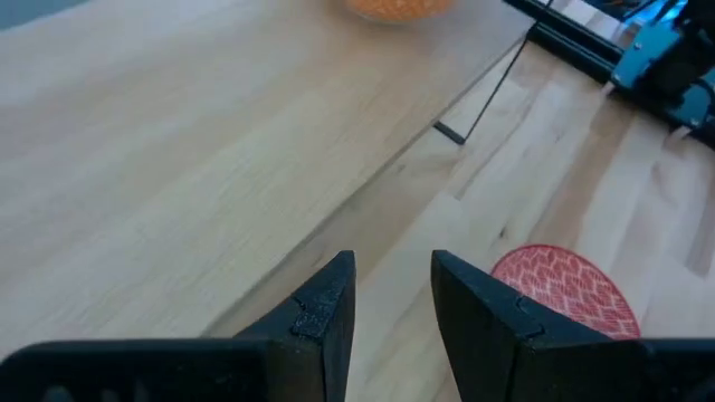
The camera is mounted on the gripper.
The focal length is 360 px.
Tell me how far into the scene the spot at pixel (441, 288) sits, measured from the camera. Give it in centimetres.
9 cm

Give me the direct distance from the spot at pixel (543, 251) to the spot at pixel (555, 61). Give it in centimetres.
38 cm

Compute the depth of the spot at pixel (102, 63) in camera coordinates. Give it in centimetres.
19 cm

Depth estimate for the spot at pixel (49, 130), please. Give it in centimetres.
16 cm

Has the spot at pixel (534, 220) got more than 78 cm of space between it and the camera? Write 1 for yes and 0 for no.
0

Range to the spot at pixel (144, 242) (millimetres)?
148 mm

